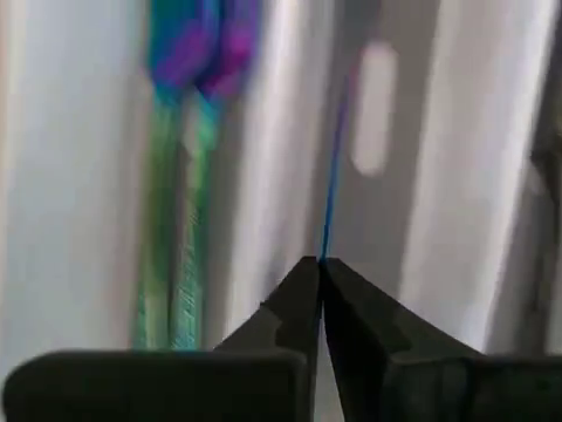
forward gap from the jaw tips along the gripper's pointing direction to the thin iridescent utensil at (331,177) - 2.4 centimetres.
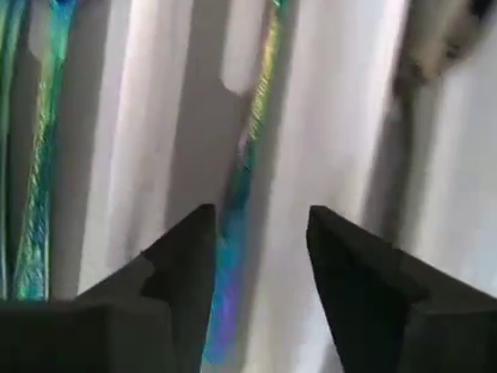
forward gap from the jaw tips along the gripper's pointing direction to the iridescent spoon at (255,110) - 1.9 centimetres.
